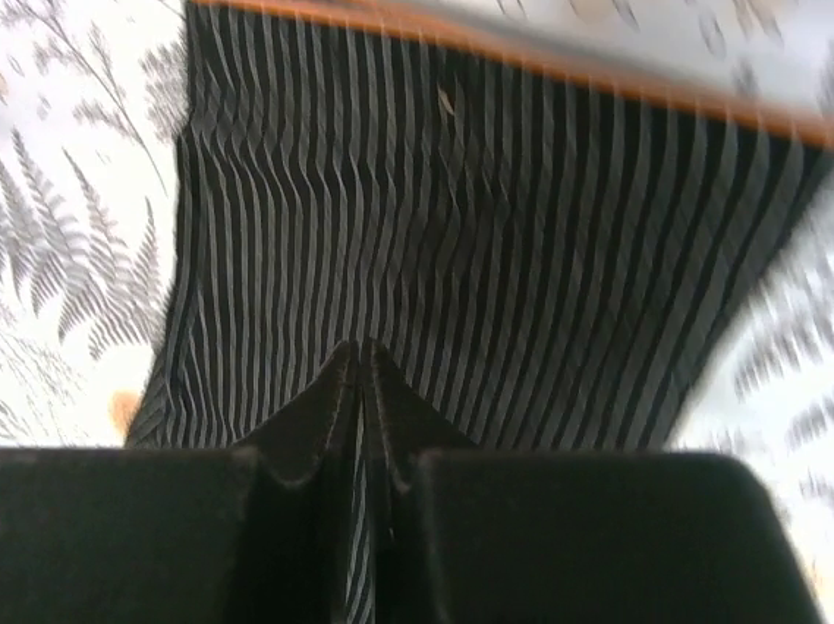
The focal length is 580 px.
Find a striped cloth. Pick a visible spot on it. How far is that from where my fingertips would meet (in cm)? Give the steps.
Where the fingertips would meet: pixel (360, 353), depth ≈ 14.9 cm
Striped cloth: pixel (548, 242), depth ≈ 14.8 cm
Ahead = object depth − fingertip depth = 14.8 − 14.9 = -0.1 cm
Right of the fingertips ≈ 4.9 cm
Down from the fingertips ≈ -2.9 cm
Total distance = √(ahead² + right² + down²) = √((-0.1)² + 4.9² + (-2.9)²) = 5.7 cm
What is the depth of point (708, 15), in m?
0.117
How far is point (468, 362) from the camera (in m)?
0.170
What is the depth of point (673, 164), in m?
0.129
